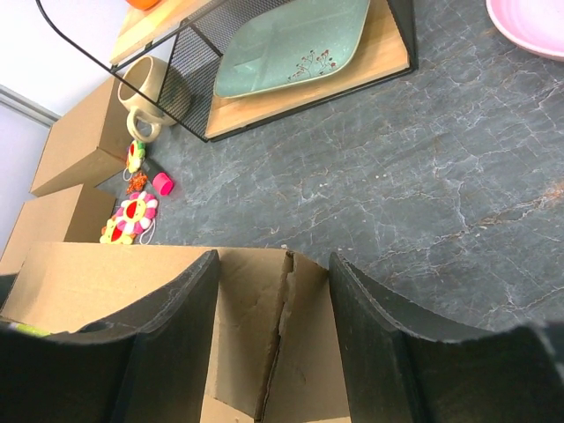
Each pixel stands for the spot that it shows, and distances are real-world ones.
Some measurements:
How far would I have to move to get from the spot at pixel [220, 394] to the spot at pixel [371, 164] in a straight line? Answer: ~26.4 centimeters
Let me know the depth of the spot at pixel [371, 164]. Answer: Around 33.5 centimeters.
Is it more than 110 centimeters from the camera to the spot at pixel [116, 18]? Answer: no
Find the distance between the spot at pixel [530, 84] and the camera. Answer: That's 27.6 centimeters.
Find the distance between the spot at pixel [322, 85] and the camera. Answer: Around 39.1 centimeters.
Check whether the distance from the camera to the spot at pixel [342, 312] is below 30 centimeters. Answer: yes
